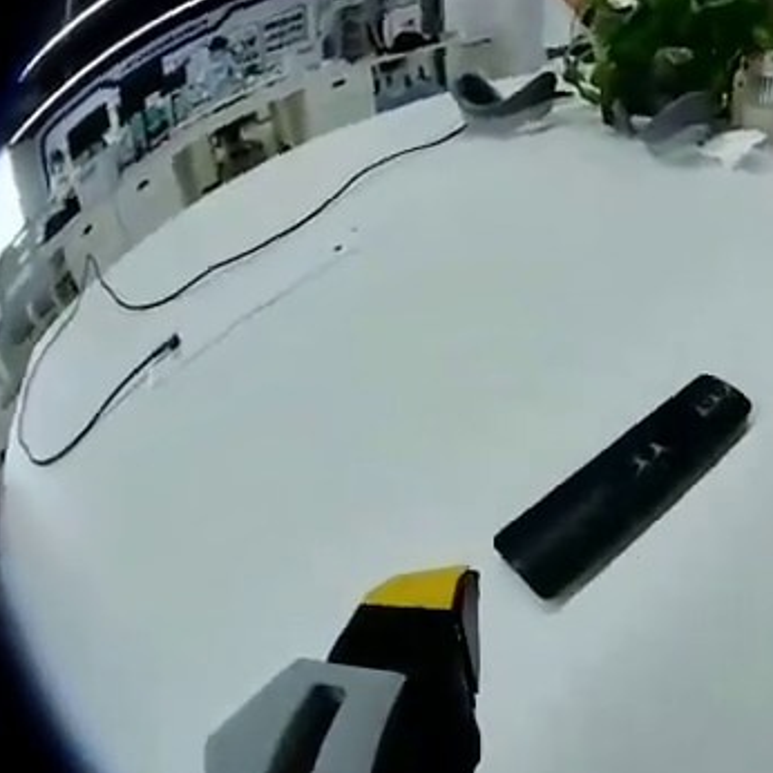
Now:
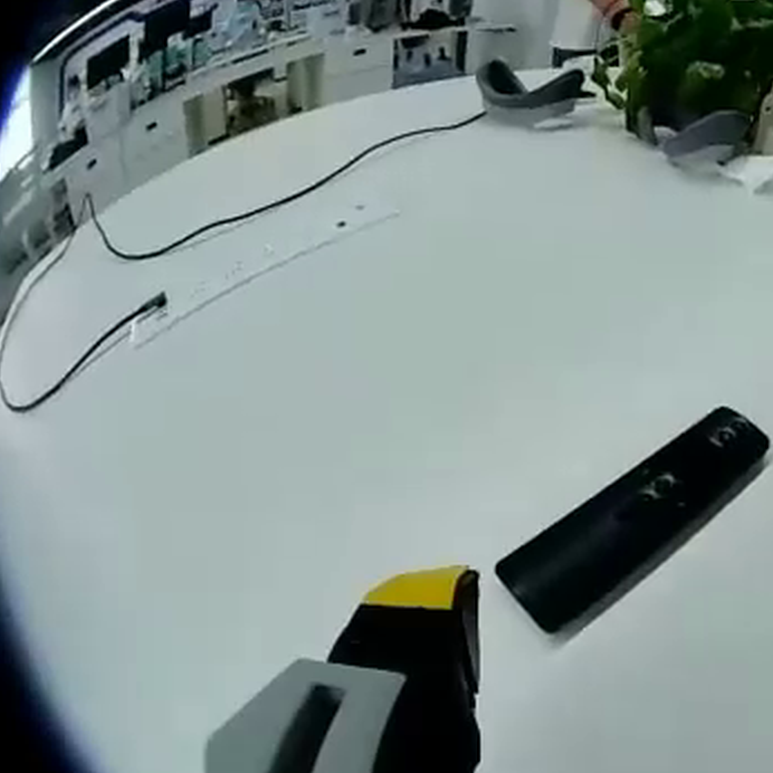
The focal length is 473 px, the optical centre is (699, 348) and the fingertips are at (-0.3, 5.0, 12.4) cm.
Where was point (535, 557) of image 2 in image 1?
[530, 528]
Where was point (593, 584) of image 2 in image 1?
[587, 548]
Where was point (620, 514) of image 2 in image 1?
[610, 482]
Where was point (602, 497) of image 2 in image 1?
[590, 467]
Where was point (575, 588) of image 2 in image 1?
[570, 554]
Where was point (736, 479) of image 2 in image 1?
[721, 441]
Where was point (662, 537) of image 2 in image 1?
[652, 500]
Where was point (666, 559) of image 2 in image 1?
[658, 519]
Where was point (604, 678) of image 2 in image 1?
[603, 649]
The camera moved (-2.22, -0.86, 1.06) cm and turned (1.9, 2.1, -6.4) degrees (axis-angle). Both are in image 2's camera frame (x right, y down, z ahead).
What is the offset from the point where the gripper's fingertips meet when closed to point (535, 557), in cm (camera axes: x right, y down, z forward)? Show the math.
Same point in image 1: (530, 528)
Lens distortion: large, but it mostly cancels out here
With the camera's turn undone = (530, 528) rotated by (-1.9, -2.1, 6.4) degrees = (487, 527)
Shift in x = 487 − 535 = -48 px
Pixels from centre = 487 − 699 = -212 px
Depth = (focal length × move right − pixels from centre × move ahead) ÷ shift = (473 × (-2.22) − (-212) × 1.06) ÷ (-48) = (-1050.06 − (-224.72)) ÷ (-48) = -825.34 ÷ (-48) = 17.2 cm
Right of the camera ≈ -6.7 cm
Down from the camera ≈ 8.5 cm
Offset = (right, down, depth) − fingertips = (-6.7, 8.5, 17.2) − (-0.3, 5.0, 12.4) = (-6.4, 3.5, 4.8) cm
Between the fingers? no
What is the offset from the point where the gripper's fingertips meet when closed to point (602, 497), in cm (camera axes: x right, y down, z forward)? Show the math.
Same point in image 1: (590, 467)
Lens distortion: small
With the camera's turn undone = (590, 467) rotated by (-1.9, -2.1, 6.4) degrees = (557, 471)
Shift in x = 557 − 602 = -45 px
Pixels from centre = 557 − 699 = -142 px
Depth = (focal length × move right − pixels from centre × move ahead) ÷ shift = (473 × (-2.22) − (-142) × 1.06) ÷ (-45) = (-1050.06 − (-150.52)) ÷ (-45) = -899.54 ÷ (-45) = 20.0 cm
Right of the camera ≈ -4.3 cm
Down from the camera ≈ 6.6 cm
Offset = (right, down, depth) − fingertips = (-4.3, 6.6, 20.0) − (-0.3, 5.0, 12.4) = (-4.0, 1.6, 7.6) cm
Between the fingers? no
